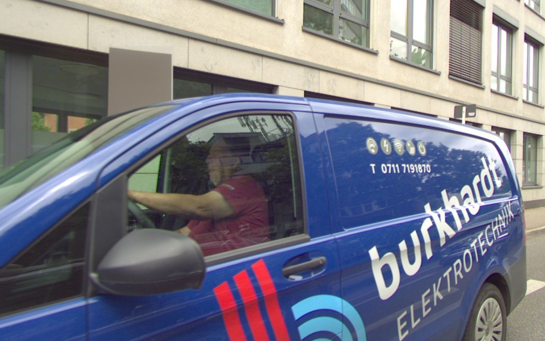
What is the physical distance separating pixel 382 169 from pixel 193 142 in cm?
102

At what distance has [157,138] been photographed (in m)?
1.48

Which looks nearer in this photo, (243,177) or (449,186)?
(243,177)

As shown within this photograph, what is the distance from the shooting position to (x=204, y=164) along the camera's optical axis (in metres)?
1.57

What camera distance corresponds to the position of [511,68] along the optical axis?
13692 millimetres

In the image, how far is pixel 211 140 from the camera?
1.60 metres

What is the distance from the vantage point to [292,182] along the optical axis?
6.94 ft

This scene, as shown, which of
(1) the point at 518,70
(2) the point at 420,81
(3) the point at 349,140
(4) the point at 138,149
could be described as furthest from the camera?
(1) the point at 518,70

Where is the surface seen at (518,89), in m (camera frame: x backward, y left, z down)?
(-13.50, -8.77, -2.77)

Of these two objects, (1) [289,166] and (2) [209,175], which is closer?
(2) [209,175]

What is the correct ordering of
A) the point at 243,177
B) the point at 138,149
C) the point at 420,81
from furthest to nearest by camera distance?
the point at 420,81 > the point at 243,177 > the point at 138,149

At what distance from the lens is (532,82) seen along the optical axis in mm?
15321

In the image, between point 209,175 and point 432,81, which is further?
point 432,81

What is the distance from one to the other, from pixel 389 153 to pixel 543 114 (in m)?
16.2

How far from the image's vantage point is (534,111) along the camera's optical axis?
47.0ft

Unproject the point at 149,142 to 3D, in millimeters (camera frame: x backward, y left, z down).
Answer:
(-1458, 446, -97)

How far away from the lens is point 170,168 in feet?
4.39

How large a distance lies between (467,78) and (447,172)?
9908 millimetres

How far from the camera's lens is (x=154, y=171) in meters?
1.32

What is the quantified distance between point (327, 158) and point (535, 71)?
17407 mm

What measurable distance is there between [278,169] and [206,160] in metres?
0.57

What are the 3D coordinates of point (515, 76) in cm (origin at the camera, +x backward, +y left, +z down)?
(-1356, -870, -325)

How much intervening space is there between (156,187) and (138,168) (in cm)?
48
